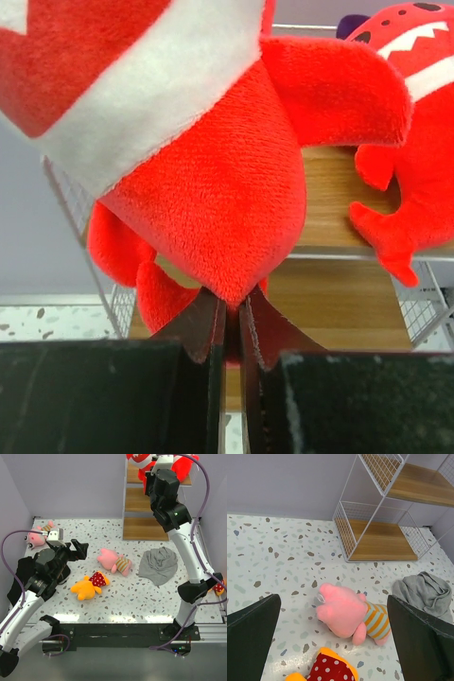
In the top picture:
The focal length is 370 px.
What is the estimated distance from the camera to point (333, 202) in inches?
10.84

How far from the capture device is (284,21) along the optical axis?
344mm

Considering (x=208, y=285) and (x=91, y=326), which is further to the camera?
(x=91, y=326)

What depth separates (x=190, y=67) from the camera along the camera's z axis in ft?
0.300

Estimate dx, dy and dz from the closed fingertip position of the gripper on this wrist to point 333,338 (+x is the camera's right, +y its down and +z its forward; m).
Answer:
(0.107, 0.094, 0.229)

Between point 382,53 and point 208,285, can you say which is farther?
point 382,53

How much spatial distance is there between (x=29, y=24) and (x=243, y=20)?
0.161ft

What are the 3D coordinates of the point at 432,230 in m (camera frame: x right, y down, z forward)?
(0.128, 0.002, 0.227)

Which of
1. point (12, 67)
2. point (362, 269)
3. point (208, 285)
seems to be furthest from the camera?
point (362, 269)

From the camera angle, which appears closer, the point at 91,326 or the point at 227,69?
the point at 227,69

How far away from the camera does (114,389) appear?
0.103 ft

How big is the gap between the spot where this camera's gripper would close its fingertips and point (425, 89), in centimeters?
18.9

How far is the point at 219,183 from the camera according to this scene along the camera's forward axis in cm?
10.2

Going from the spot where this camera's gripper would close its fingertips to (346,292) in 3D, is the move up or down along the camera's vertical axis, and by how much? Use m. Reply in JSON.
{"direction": "down", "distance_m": 0.054}

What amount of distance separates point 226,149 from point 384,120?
1.67 inches

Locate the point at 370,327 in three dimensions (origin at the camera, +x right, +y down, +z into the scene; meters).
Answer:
(0.151, 0.105, 0.386)

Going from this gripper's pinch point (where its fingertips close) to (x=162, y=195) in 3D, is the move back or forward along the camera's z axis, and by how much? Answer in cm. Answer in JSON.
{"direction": "back", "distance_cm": 4.5}

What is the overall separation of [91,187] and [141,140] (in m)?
0.023

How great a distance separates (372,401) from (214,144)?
8.0 centimetres

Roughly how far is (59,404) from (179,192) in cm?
7.7

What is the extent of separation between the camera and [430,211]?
0.230m

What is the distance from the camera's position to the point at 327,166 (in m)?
0.302

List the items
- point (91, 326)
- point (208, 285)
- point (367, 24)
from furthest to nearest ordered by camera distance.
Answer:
point (91, 326), point (367, 24), point (208, 285)

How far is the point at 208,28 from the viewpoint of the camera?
3.48 inches

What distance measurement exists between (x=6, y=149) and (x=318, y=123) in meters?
0.447

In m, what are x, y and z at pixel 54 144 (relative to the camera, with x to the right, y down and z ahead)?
(-0.046, -0.022, 0.101)

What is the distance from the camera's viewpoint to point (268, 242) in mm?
106
